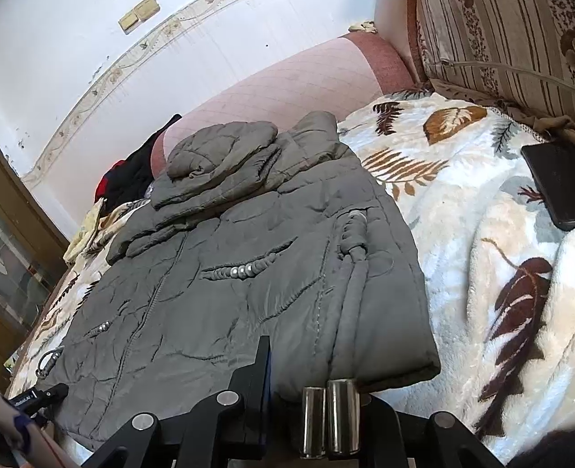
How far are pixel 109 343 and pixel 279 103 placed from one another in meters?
0.65

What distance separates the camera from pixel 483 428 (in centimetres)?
8.6

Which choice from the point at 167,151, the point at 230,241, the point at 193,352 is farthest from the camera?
the point at 167,151

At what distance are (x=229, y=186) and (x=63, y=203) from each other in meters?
1.40

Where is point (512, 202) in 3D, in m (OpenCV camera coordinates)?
(0.190, -0.035, 0.177)

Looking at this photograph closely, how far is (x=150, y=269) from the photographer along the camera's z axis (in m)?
0.37

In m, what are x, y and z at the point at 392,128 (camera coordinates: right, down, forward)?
(0.180, -0.189, 0.435)

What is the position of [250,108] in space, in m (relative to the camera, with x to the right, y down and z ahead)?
(-0.099, -0.340, 0.687)

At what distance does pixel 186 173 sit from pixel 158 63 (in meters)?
0.74

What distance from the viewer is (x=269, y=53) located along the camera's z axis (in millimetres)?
839

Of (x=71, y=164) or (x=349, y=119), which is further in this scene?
(x=71, y=164)

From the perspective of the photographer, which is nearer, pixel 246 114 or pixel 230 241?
pixel 230 241

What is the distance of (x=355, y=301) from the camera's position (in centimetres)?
10.7

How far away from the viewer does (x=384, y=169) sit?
345 mm

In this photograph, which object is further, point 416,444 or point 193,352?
point 193,352

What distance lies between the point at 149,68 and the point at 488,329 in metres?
1.20

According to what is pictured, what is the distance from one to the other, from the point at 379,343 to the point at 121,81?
4.080 ft

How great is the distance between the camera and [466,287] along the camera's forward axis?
0.495 feet

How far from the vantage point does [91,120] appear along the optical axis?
93.4cm

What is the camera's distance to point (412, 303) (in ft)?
0.34

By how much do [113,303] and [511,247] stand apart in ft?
1.52

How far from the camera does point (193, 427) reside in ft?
0.19

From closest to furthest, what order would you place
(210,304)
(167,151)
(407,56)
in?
(210,304), (407,56), (167,151)
